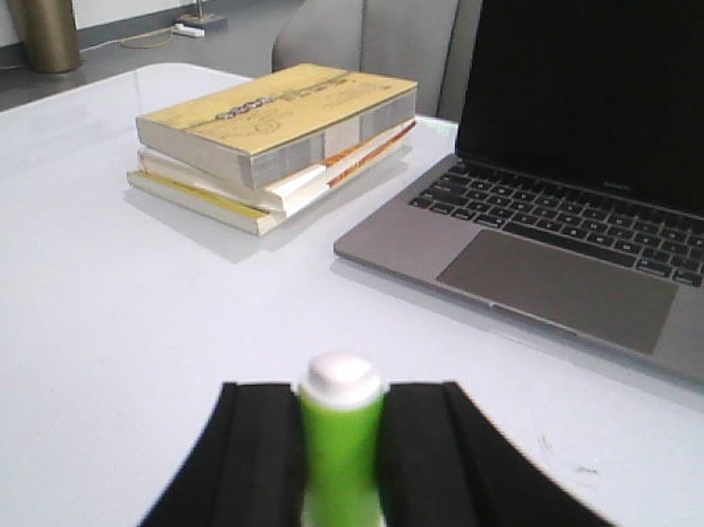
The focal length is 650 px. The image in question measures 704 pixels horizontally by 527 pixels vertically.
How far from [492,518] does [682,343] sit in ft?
1.168

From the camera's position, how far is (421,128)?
0.697 m

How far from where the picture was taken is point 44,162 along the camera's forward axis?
24.08 inches

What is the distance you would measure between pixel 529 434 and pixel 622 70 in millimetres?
326

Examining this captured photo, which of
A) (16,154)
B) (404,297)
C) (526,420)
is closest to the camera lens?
(526,420)

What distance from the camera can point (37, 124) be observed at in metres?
0.692

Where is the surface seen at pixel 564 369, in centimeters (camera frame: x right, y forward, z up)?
(12.3, 38.3, -6.1)

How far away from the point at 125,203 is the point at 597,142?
1.313 feet

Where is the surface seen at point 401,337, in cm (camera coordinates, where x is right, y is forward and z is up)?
(3.1, 40.4, -4.6)

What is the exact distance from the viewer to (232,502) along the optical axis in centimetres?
8.6

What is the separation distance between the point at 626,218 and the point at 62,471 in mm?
432

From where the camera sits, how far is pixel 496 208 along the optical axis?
52.7 centimetres

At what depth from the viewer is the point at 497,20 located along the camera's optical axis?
0.560 metres

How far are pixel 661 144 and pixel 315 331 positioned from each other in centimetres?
32.4

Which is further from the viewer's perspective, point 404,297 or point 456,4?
point 456,4

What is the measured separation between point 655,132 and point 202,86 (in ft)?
1.720

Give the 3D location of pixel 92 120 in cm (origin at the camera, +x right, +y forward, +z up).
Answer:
(-28.4, 70.5, 15.7)

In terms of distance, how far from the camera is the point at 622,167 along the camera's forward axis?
548mm

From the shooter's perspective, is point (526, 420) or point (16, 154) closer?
point (526, 420)

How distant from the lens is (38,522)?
0.291m

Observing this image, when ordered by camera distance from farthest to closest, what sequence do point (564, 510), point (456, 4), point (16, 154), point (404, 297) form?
point (456, 4) > point (16, 154) > point (404, 297) > point (564, 510)

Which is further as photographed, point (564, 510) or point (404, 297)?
point (404, 297)

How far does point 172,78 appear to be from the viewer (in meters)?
0.830
